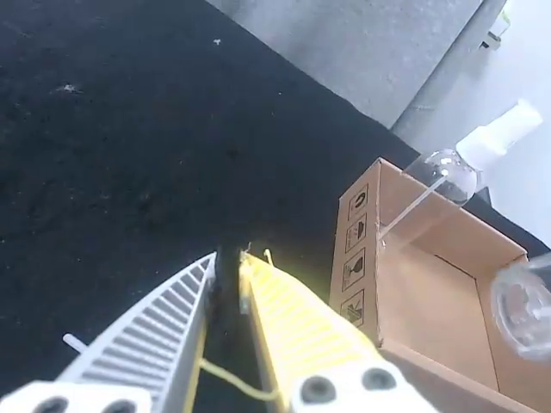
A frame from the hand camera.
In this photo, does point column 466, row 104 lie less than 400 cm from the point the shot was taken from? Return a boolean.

true

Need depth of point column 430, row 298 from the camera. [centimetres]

31.9 cm or so.

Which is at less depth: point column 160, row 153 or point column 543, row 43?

The nearer one is point column 160, row 153.

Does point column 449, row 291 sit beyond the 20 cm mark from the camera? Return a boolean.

true

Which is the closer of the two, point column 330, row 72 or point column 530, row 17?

Point column 330, row 72.

